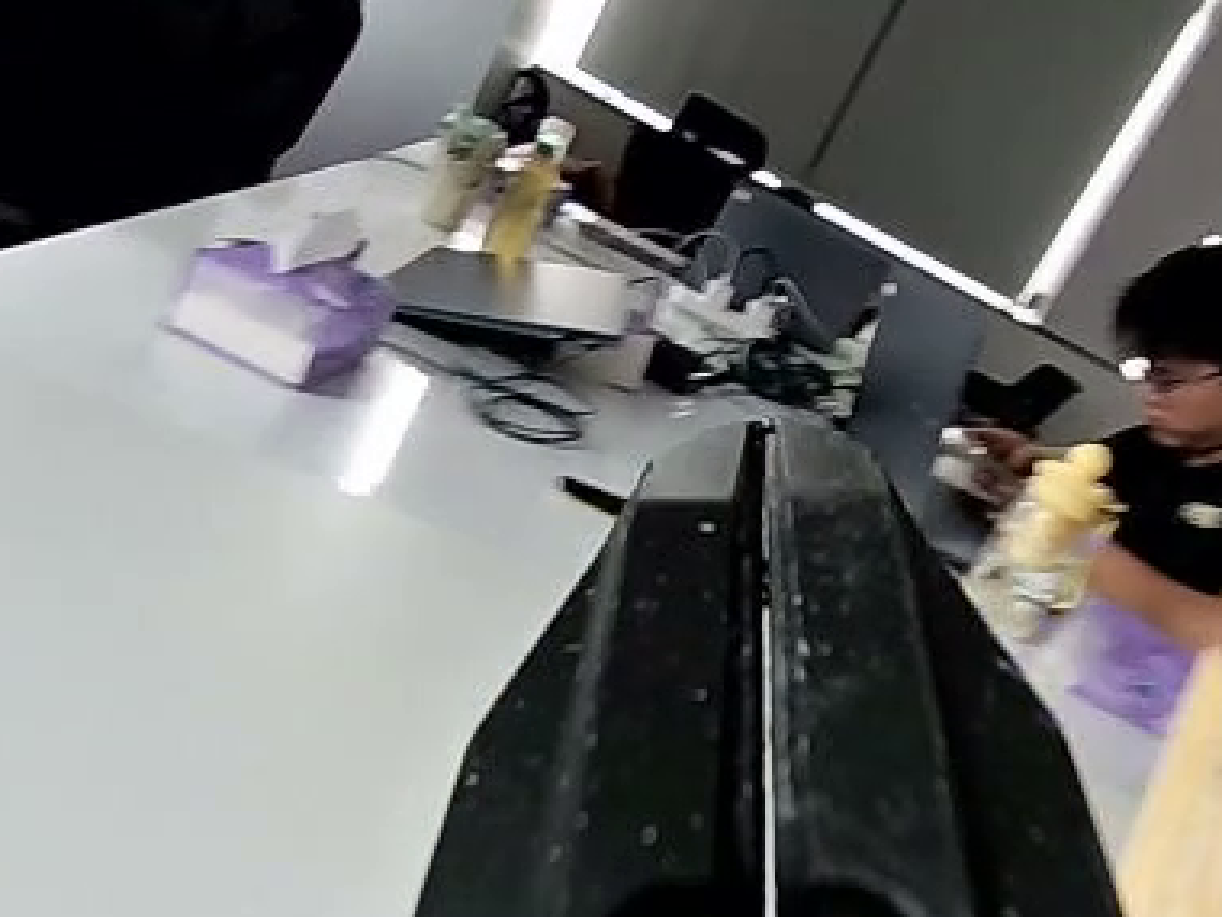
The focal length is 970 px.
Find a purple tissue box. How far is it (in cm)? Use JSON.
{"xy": [307, 323], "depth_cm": 63.3}
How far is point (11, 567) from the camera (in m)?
0.376
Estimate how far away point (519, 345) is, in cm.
94.4
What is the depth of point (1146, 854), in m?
0.185
